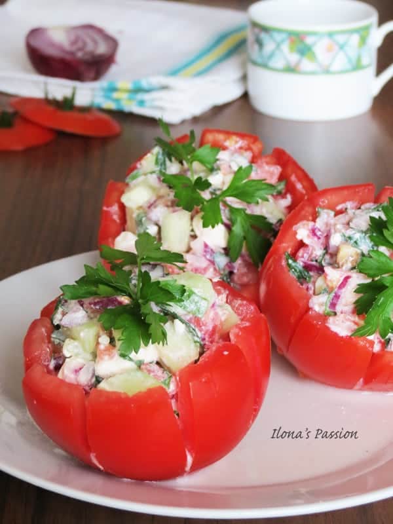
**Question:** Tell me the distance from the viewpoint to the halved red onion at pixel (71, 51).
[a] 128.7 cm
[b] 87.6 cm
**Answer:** b

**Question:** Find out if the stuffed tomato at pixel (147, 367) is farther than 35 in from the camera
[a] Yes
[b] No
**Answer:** b

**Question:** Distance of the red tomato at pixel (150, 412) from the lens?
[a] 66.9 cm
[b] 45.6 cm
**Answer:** b

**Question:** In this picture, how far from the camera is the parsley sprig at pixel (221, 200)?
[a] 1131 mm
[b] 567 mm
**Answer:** b

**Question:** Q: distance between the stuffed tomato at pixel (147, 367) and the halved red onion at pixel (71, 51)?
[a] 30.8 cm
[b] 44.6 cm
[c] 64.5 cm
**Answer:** b

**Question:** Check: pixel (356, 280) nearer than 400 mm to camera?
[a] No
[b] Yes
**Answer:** a

